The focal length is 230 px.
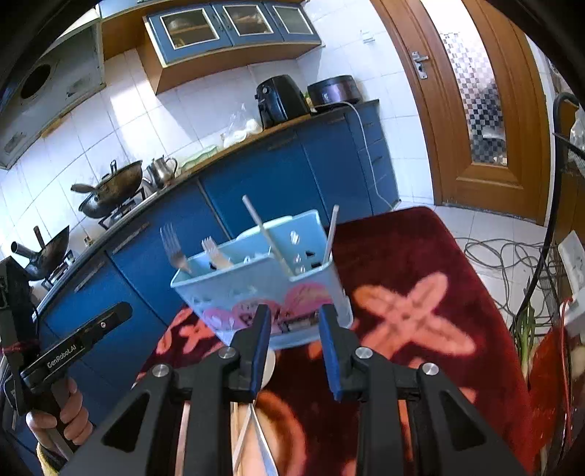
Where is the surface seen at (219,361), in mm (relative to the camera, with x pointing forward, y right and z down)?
(72, -27, 39)

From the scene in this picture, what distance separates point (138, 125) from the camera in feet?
2.688

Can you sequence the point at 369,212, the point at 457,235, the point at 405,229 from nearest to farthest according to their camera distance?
the point at 405,229 → the point at 457,235 → the point at 369,212

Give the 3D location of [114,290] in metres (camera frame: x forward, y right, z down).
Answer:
(0.539, -0.570, 0.118)

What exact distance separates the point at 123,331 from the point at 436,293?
0.858 metres

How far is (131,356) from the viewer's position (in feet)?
1.947

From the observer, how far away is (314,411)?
0.188 meters

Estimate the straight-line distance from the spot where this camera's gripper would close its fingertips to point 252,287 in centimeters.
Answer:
10.7

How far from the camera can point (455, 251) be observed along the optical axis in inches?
11.22

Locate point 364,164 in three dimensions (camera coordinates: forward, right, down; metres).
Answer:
(1.198, 0.420, -0.522)

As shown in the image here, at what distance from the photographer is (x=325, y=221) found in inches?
42.20

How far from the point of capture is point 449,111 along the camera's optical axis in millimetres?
862

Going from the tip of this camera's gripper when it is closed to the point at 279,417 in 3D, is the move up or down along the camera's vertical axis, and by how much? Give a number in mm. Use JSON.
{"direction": "down", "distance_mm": 138}

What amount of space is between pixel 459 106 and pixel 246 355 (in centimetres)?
148.5

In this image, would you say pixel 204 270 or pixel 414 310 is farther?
pixel 204 270

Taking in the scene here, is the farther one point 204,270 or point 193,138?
point 193,138

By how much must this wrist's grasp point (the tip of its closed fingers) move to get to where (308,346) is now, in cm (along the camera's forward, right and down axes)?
(13.8, 1.8, 8.0)

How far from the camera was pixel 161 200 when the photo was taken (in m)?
0.598

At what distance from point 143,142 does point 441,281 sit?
130.8cm

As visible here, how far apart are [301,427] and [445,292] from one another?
0.237 m

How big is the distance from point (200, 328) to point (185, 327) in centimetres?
4.8

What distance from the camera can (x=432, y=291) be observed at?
0.254 meters

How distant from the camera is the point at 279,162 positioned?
842 mm

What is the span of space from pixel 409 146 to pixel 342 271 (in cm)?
133.5

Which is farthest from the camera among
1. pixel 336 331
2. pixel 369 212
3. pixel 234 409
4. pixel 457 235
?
pixel 369 212

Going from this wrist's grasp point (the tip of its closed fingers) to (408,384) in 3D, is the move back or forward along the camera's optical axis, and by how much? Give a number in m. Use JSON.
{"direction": "back", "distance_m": 0.065}

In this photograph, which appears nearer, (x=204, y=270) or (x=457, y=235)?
(x=204, y=270)
